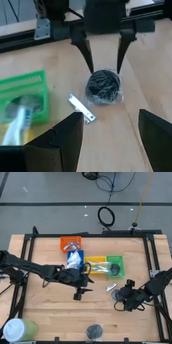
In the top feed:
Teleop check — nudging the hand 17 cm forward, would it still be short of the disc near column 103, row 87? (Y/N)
Y
